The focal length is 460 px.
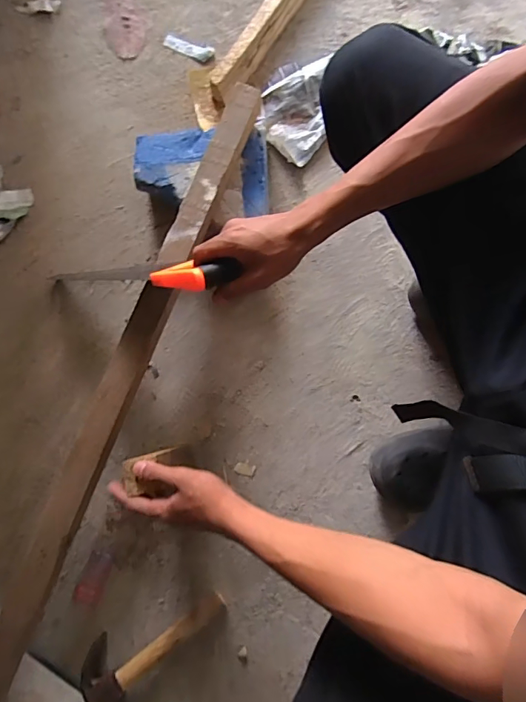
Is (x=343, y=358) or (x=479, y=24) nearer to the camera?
(x=343, y=358)

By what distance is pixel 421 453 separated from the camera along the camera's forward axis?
2.140 feet

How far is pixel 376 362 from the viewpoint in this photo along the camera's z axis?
0.741m

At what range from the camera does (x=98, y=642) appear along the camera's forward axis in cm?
67.0

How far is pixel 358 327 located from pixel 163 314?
0.318m

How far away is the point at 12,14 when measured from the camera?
2.704 feet

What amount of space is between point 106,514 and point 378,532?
1.362 ft

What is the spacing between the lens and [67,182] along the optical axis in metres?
0.786

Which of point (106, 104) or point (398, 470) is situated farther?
point (106, 104)

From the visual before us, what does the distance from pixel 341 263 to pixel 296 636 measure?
58.1 cm

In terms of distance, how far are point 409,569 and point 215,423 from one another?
42.5 cm

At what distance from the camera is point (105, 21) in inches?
32.85

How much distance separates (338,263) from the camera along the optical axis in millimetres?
771

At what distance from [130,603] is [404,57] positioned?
2.656 feet

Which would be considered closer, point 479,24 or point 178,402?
point 178,402

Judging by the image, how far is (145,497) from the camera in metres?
0.521

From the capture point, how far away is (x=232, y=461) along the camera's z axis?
0.720 metres

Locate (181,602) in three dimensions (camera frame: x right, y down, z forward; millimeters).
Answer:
(-120, 371, 691)

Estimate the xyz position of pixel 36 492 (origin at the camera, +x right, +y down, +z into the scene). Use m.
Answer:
(-0.344, 0.215, 0.712)

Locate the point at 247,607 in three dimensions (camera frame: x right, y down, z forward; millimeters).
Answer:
(-22, 380, 692)

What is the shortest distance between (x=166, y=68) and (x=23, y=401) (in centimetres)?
63.4
